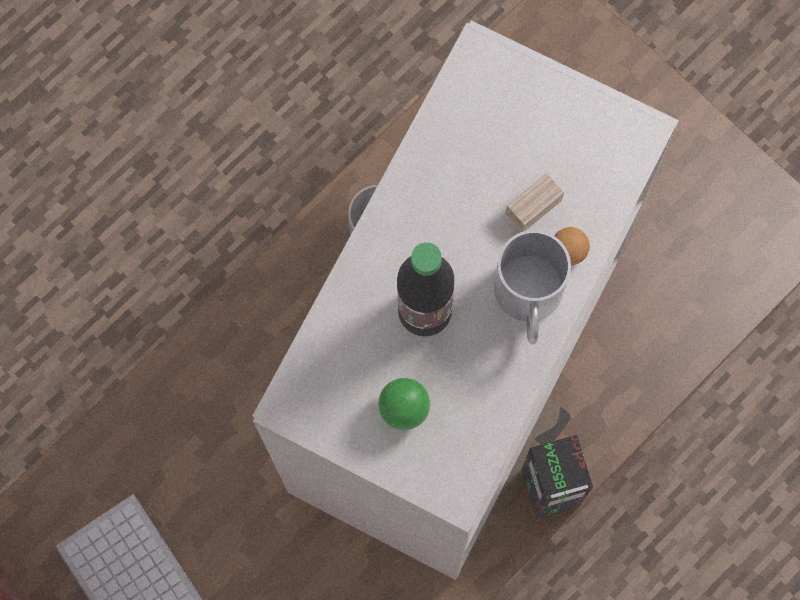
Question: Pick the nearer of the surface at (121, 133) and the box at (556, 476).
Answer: It's the box at (556, 476).

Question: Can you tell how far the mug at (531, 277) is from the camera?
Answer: 2.06 metres, roughly.

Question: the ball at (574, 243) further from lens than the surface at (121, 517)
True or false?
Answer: False.

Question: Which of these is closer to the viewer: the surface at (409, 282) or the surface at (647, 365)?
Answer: The closer one is the surface at (409, 282).

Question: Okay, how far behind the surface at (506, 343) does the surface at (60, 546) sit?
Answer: Approximately 0.53 metres.

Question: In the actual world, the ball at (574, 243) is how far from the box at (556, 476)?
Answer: Best guess: 0.48 metres.

